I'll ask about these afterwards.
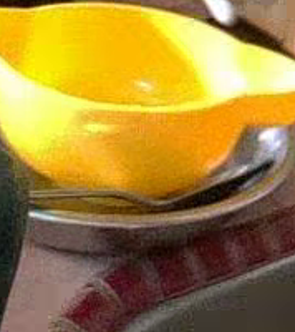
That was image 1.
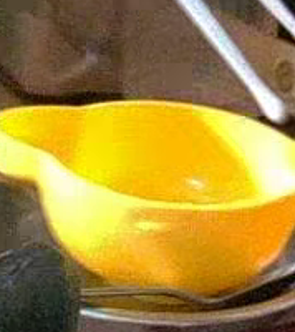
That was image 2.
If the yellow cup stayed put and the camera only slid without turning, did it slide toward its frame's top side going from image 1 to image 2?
Yes.
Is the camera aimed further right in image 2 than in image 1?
No.
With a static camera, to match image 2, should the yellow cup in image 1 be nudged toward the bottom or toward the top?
Toward the bottom.
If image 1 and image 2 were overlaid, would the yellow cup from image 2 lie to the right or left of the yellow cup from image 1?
Right.
